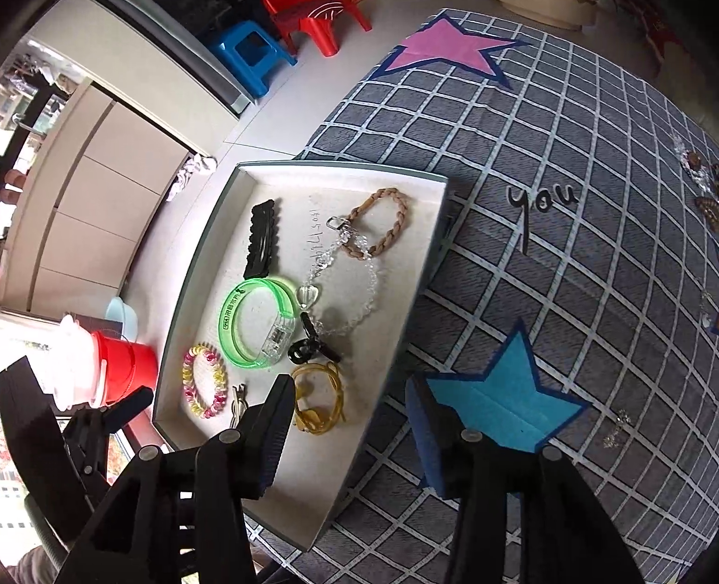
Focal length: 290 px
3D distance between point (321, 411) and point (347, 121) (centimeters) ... 27.9
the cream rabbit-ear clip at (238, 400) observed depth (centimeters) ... 22.2
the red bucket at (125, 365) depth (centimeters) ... 85.9
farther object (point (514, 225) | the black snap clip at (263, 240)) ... black snap clip at (263, 240)
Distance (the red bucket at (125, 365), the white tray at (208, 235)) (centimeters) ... 108.1
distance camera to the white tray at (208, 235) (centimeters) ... 25.1
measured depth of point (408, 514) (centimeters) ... 16.4
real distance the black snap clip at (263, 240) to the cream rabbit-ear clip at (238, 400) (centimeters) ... 14.6
